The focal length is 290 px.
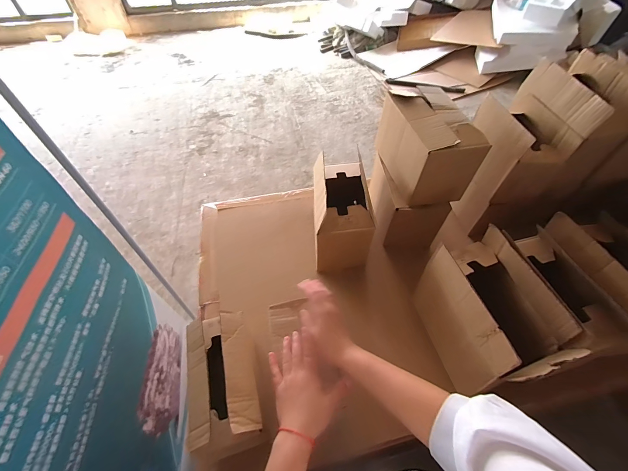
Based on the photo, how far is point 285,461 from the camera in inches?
14.75

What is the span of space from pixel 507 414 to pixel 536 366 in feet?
0.512

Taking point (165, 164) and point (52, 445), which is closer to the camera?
point (52, 445)

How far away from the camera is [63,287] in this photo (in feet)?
2.064

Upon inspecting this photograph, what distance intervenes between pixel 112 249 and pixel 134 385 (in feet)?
1.301

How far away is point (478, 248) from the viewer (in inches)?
23.54

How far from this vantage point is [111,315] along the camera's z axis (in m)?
0.767

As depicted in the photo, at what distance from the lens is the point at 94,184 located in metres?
2.063

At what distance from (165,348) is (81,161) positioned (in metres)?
1.962

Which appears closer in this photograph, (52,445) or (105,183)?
(52,445)

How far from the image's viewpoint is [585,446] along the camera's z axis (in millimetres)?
1136

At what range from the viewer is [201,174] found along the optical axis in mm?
2258

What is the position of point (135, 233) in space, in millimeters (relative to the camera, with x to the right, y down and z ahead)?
(-1132, -10, 1848)

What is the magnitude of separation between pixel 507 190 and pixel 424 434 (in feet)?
1.941

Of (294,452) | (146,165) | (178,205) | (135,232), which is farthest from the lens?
(146,165)

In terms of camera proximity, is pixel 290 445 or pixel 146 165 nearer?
pixel 290 445

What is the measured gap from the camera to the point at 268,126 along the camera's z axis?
104.05 inches

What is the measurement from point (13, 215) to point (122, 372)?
1.592 feet

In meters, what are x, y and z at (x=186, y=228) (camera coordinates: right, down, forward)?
(-0.857, -0.046, 1.966)

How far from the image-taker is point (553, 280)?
58.5 cm

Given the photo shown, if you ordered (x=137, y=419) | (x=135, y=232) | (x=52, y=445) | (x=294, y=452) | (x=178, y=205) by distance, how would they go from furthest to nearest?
(x=178, y=205)
(x=135, y=232)
(x=137, y=419)
(x=52, y=445)
(x=294, y=452)

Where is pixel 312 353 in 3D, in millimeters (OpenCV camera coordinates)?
(-3, 188, 465)

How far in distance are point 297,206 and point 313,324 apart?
471 mm
